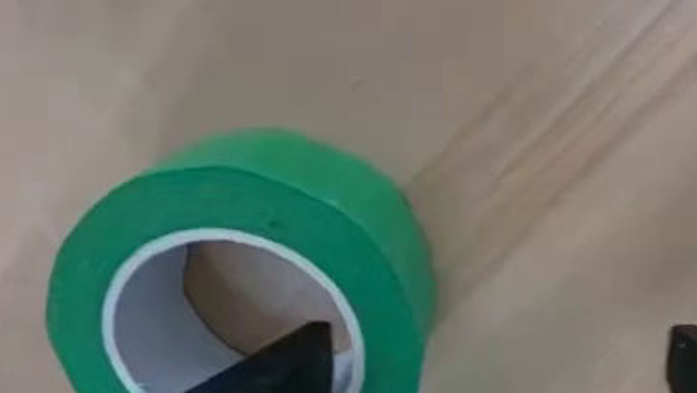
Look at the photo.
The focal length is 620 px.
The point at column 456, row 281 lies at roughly 112 mm from the camera.
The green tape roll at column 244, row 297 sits 121 mm from the camera.
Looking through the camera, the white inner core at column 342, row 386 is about 97 mm away.
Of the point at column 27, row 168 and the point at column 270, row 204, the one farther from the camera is the point at column 27, row 168.
